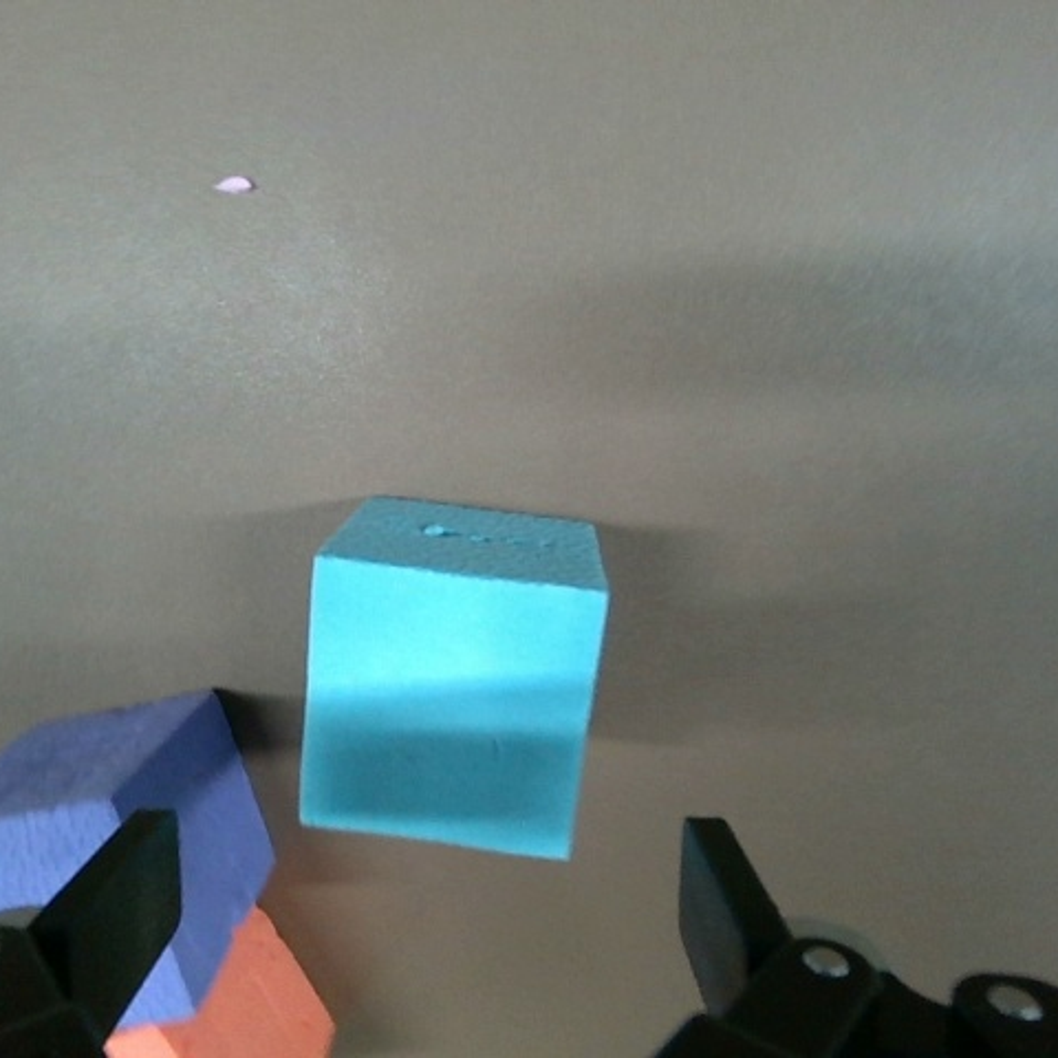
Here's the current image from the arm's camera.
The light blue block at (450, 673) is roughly 59 millimetres across.
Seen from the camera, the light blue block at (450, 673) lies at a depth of 176 millimetres.
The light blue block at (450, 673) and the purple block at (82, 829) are 93 millimetres apart.
